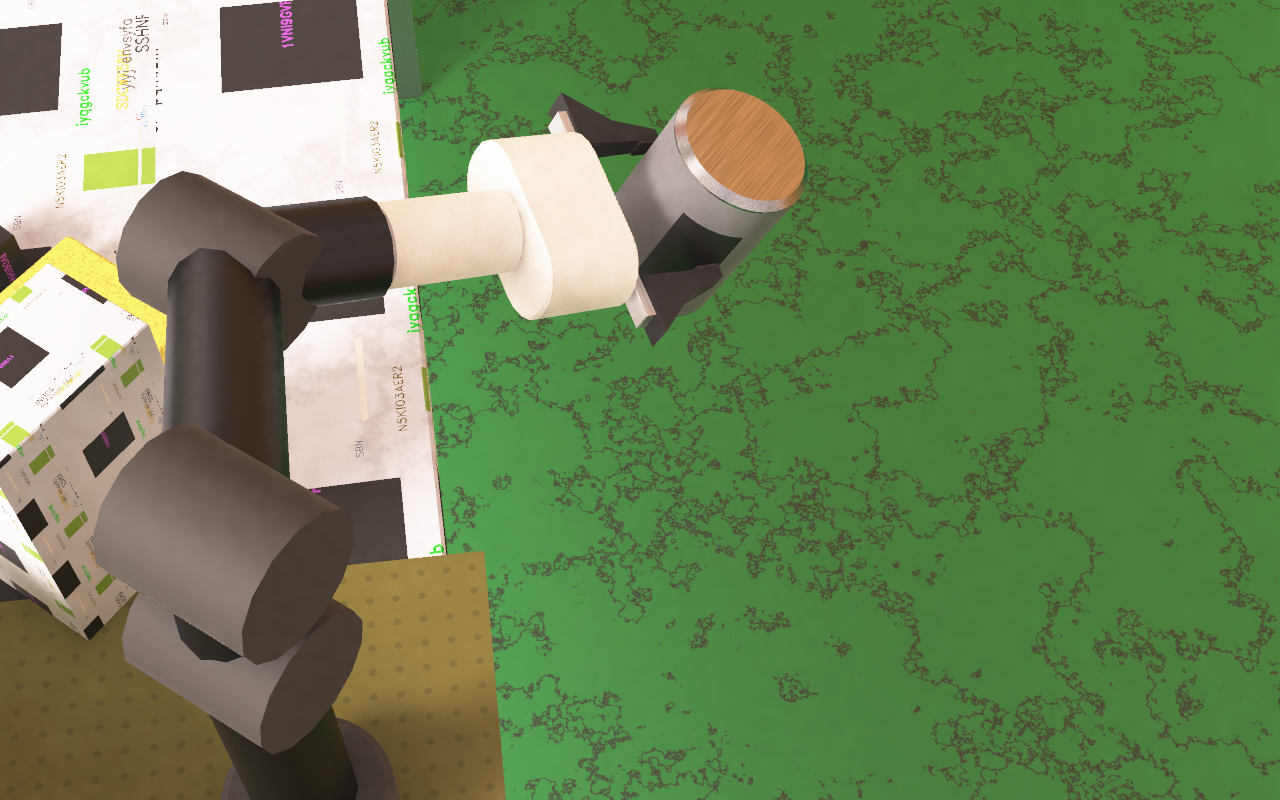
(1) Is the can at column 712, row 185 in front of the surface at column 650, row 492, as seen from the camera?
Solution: Yep
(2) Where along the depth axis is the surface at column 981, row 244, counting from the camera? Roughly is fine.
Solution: Approximately 195 centimetres.
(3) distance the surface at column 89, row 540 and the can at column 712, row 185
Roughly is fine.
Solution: Best guess: 34 centimetres.
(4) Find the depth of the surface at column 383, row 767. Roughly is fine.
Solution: Estimated at 78 centimetres.
